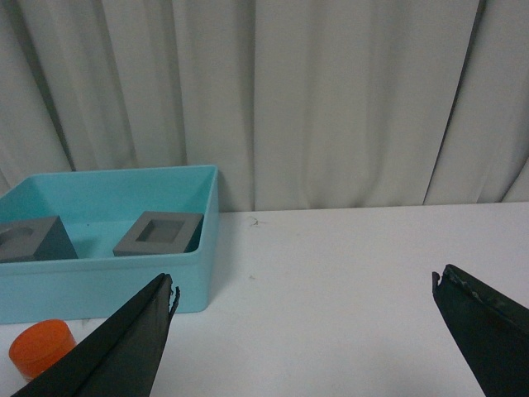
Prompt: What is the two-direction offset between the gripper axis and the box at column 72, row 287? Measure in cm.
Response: That's 23 cm to the left and 20 cm down.

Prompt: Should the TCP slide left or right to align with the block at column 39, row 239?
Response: I'm going with left.

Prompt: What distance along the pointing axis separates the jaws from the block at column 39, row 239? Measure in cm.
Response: About 26 cm.

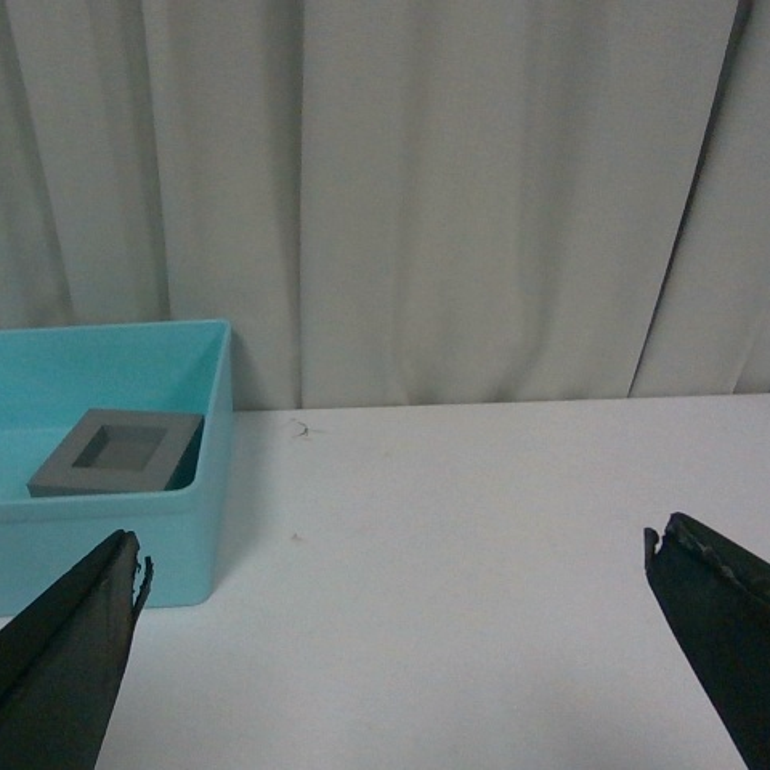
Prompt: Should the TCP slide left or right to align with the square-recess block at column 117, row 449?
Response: I'm going with left.

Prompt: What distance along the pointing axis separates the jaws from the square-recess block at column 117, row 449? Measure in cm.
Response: About 29 cm.

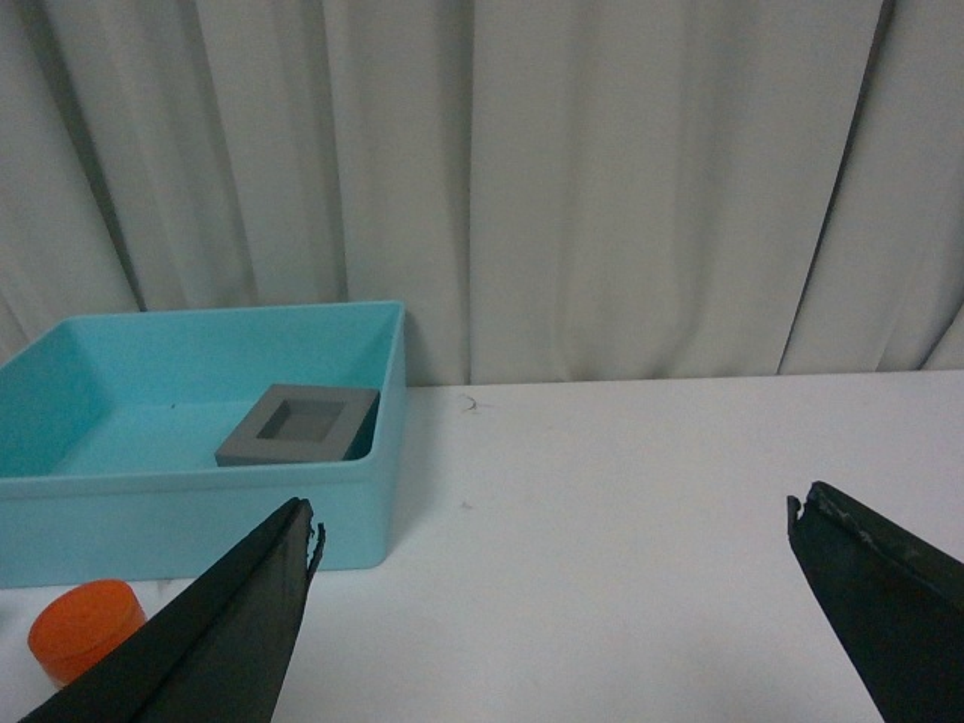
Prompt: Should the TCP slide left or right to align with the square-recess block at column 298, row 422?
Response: I'm going with left.

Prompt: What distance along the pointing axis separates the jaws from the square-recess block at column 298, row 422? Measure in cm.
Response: About 29 cm.

